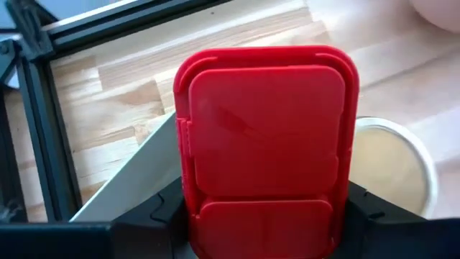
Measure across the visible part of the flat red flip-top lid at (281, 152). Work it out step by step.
True size ≈ 4.8 cm
Edges: (180, 152), (351, 152)
Apparent size = 351 - 180 = 171 px
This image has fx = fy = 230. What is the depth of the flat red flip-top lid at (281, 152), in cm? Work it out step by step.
Distance from the camera = focal length · true size / apparent size = 230 · 4.8 / 171 = 6.5 cm
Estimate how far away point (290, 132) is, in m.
0.062
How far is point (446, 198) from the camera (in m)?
0.214
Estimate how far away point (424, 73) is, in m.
0.233
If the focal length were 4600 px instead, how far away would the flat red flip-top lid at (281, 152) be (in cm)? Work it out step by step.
Distance from the camera = focal length · true size / apparent size = 4600 · 4.8 / 171 = 129.1 cm
